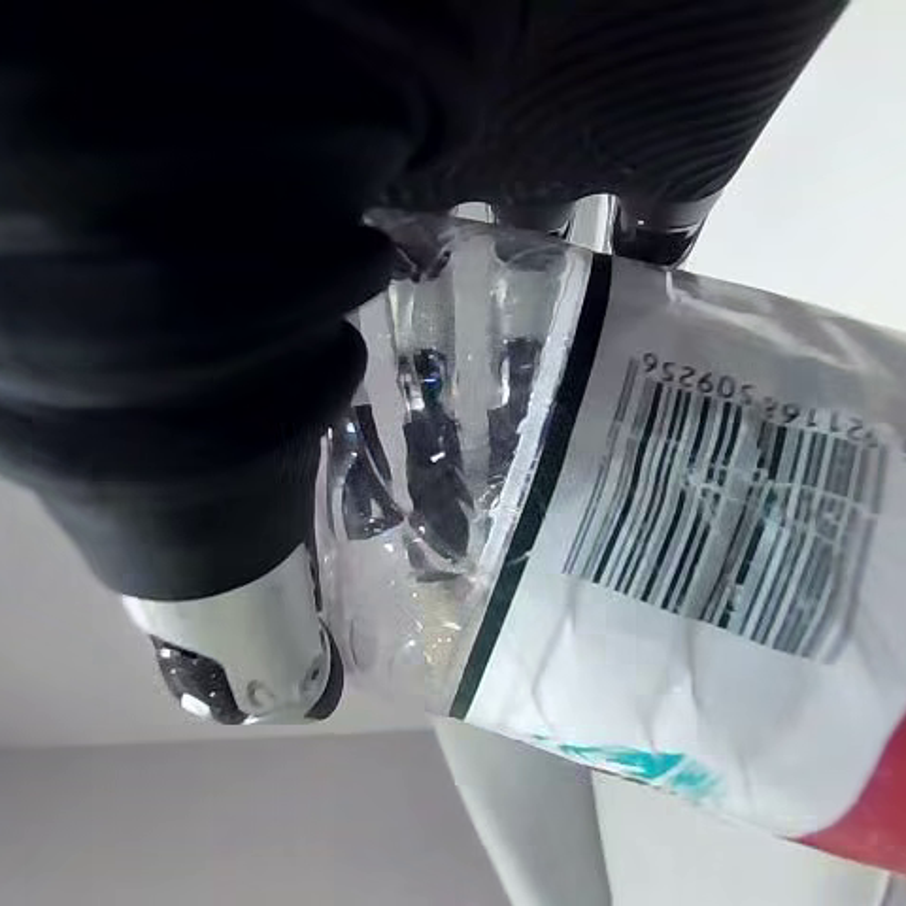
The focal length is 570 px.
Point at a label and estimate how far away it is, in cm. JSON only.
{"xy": [712, 621], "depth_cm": 7.6}
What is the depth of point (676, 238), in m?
0.100
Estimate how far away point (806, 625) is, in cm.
7.2
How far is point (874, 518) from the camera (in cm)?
7.0
